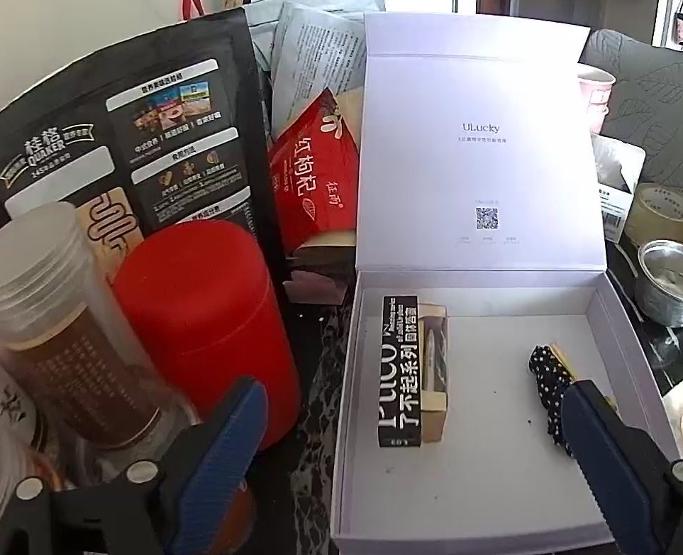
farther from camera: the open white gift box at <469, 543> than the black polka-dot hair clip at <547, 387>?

Nope

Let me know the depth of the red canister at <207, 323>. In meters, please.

Approximately 0.225 m.

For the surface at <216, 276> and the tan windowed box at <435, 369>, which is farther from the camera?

I'd go with the tan windowed box at <435, 369>.

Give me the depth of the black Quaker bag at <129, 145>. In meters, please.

About 0.267 m from the camera.

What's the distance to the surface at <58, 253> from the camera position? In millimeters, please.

About 137 mm from the camera.

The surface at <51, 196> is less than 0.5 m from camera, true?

Yep

